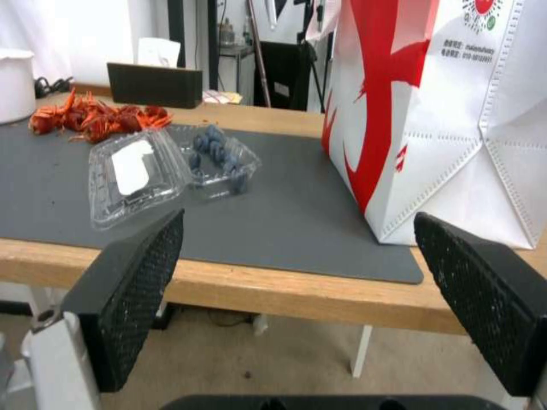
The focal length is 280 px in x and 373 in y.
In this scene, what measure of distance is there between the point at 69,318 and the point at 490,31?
1.110ft

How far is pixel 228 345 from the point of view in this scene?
3.787ft

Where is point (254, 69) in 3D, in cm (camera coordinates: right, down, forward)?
(-19.5, -102.4, 274.4)

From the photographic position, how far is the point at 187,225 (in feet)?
1.031

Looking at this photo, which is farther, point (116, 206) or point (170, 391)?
point (170, 391)

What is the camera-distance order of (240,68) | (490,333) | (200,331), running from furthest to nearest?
(240,68)
(200,331)
(490,333)

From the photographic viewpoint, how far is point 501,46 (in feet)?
0.839

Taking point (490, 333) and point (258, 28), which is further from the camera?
point (258, 28)

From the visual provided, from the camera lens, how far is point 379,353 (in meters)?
1.194

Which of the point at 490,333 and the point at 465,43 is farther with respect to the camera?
the point at 465,43

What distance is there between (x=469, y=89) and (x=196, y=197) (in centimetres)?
31.9

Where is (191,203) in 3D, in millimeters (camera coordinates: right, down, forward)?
(-107, -3, 354)

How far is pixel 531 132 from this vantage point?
28.5 centimetres

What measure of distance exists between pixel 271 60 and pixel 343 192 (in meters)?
2.476

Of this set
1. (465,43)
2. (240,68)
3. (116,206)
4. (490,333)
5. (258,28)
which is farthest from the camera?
(258,28)

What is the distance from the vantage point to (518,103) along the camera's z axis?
0.275 metres

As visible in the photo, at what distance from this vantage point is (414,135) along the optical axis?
27.1cm

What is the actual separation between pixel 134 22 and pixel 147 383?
91.5 cm

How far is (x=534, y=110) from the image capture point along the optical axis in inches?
10.96

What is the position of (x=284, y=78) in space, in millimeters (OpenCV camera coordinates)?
(95, -908, 2597)

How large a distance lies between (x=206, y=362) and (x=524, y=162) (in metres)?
1.079

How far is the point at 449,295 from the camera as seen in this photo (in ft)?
0.323

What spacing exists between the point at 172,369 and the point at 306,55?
5.921ft
